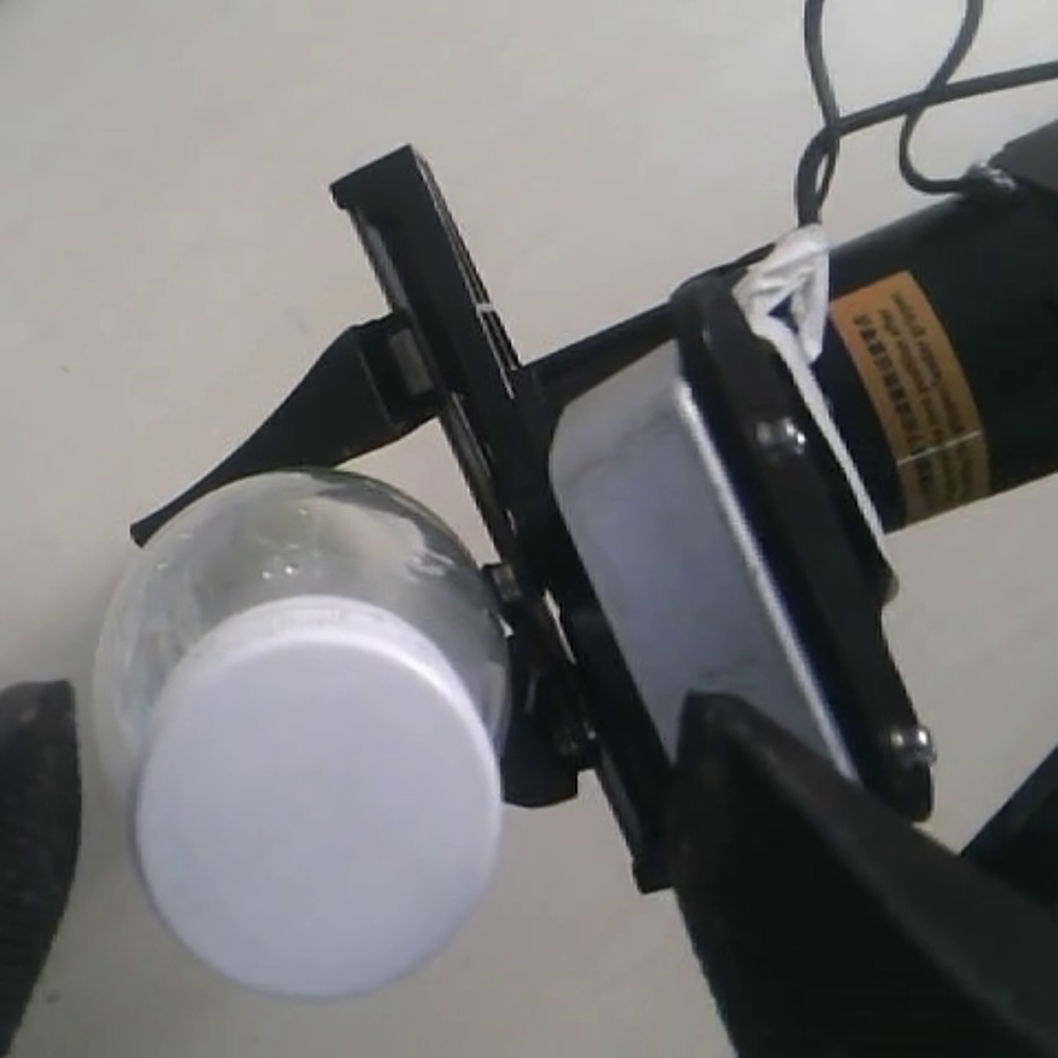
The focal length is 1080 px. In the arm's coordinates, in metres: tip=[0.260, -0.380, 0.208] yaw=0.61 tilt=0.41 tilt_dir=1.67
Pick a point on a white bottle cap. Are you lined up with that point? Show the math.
White bottle cap: pixel (320, 810)
Where the gripper would land: (392, 769)
Error right in the picture ≈ -0.010 m
Error up in the picture ≈ 0.000 m
Picture right, in the arm's axes = (cos(yaw), sin(yaw)) = (cos(0.61), sin(0.61)) = (0.820, 0.573)
Picture up, in the arm's axes = (-sin(yaw), cos(yaw)) = (-0.573, 0.820)
Move = error right · picture right + error up · picture up = -0.010 · (0.820, 0.573) + 0.000 · (-0.573, 0.820) = (-0.008, -0.006) m
Target = tip + move = (0.260, -0.380) + (-0.008, -0.006) = (0.252, -0.386) m
Length of the move = √((-0.008)² + (-0.006)²) = 0.010 m
Lined up (within 0.02 m)? 0.010 < 0.02, so yes
